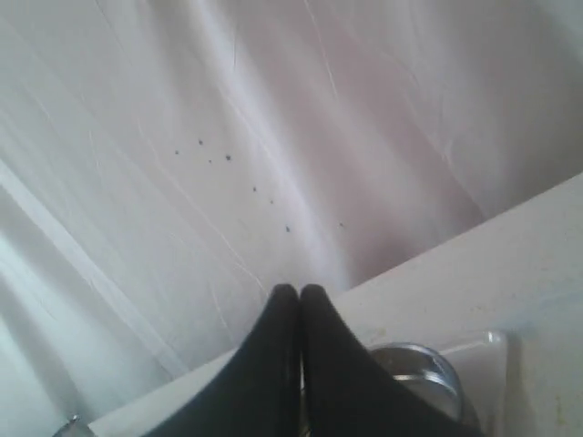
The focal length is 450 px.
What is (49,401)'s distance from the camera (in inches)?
47.06

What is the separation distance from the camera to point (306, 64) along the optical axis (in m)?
0.76

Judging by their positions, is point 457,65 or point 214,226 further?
point 214,226

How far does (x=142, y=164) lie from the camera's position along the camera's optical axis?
0.92m

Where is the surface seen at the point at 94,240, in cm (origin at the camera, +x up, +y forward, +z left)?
(-9.1, 100.3, 43.5)

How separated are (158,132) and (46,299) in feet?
1.70

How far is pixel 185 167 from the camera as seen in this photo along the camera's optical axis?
2.951 feet

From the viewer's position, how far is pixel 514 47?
0.68 metres

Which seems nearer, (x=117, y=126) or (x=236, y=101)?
(x=236, y=101)

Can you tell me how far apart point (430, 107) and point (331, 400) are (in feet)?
2.36

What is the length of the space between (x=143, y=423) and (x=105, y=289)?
319mm

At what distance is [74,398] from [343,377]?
1.32 metres

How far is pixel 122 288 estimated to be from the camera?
40.38 inches

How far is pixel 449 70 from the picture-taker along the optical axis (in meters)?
0.70

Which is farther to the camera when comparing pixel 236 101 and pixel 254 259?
pixel 254 259

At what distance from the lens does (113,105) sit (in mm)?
895

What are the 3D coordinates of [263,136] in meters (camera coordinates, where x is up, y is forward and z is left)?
(0.117, 0.826, 0.049)

